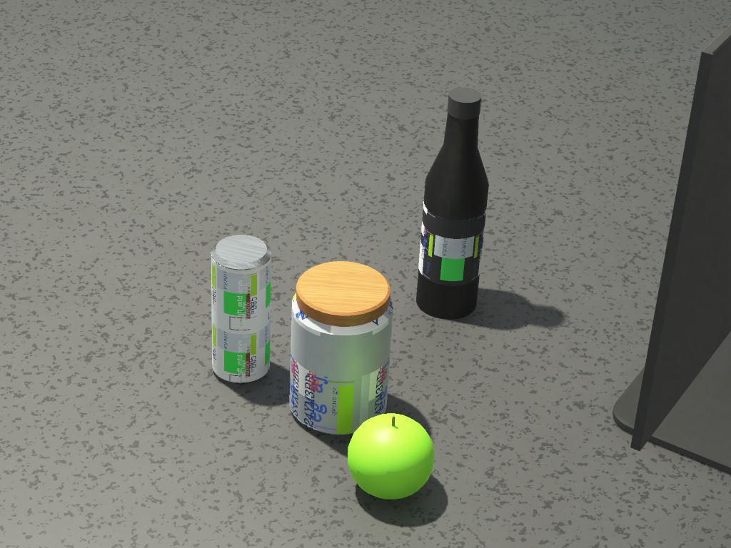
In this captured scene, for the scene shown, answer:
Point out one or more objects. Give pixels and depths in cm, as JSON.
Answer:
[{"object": "bottle", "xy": [454, 215], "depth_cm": 151.7}, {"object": "jar", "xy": [340, 347], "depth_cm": 137.2}]

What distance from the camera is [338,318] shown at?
136.0 centimetres

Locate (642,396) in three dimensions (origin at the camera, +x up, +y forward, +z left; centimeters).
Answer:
(-9.1, 121.3, -20.7)

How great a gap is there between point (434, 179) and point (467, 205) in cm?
3.9

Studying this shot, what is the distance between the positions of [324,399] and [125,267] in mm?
328

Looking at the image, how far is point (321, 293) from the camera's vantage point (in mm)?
1379

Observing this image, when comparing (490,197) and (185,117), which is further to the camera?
(185,117)

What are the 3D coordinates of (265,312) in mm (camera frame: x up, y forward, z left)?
(-35, 1452, 89)

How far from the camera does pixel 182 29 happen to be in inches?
81.97

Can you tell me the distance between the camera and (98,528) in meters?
1.323

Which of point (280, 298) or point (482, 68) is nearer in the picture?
point (280, 298)

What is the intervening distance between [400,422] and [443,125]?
633 millimetres

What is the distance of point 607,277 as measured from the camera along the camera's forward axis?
165.9 cm

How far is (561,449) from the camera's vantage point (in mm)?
1432

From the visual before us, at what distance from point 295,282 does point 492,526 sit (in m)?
0.386

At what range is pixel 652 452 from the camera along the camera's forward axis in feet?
4.703

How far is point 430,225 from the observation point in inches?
60.48

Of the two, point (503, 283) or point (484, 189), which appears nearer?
point (484, 189)
